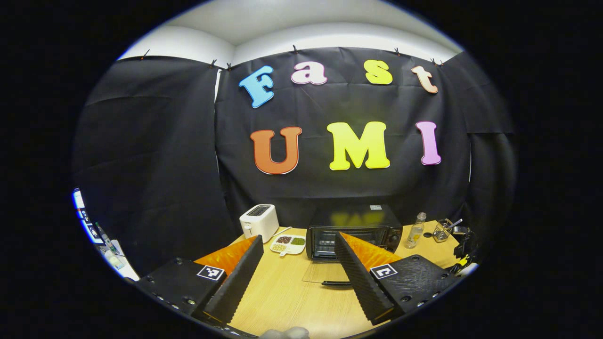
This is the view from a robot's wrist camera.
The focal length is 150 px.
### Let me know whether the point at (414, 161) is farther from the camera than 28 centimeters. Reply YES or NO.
YES.

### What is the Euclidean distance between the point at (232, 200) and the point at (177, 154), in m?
0.48 meters.

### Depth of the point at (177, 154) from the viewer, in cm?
61 centimeters.

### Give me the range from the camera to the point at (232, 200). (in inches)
35 inches.

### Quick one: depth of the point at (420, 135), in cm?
64 centimeters.

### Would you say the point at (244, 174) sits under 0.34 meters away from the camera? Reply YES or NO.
NO.

